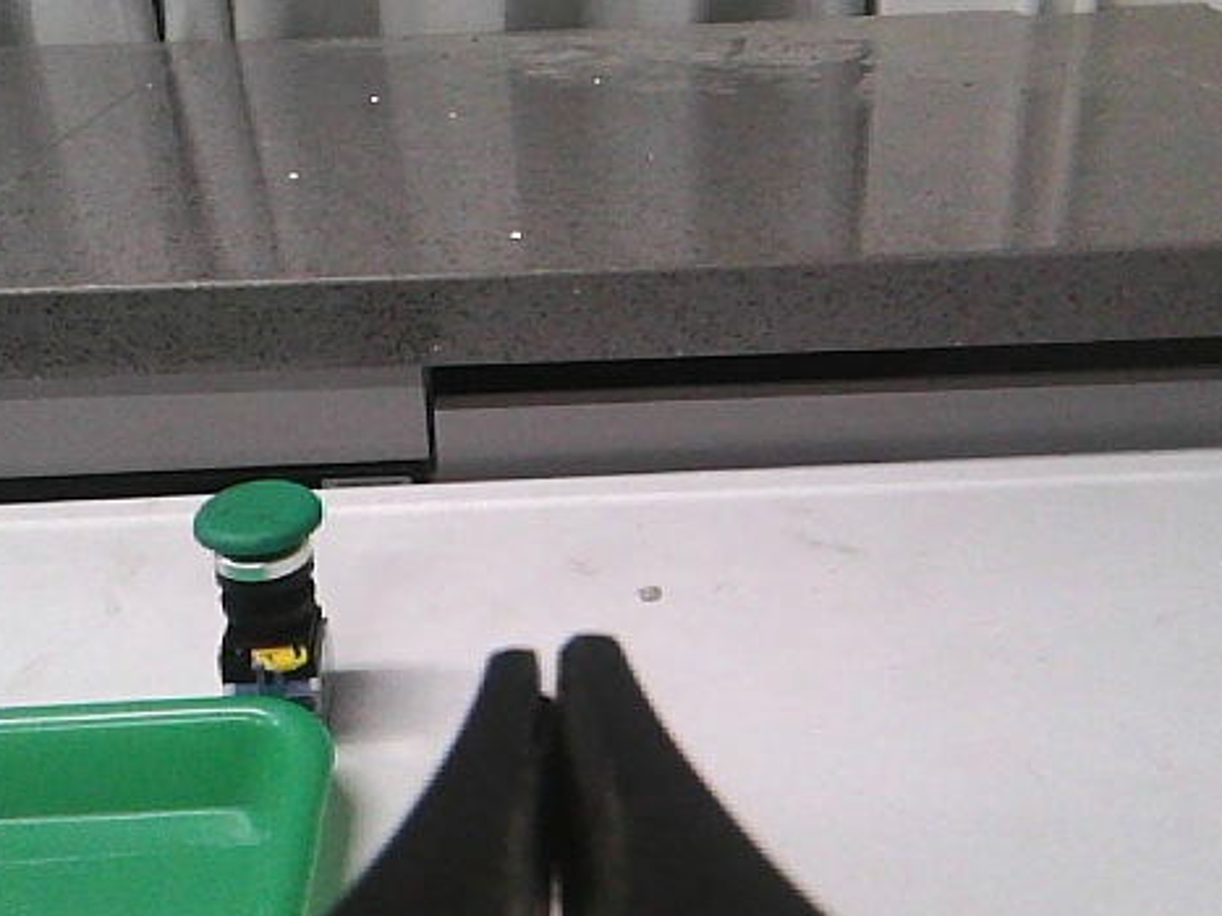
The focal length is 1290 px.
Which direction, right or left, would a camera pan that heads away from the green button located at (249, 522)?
Right
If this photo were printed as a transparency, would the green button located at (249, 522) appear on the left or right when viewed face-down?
Right
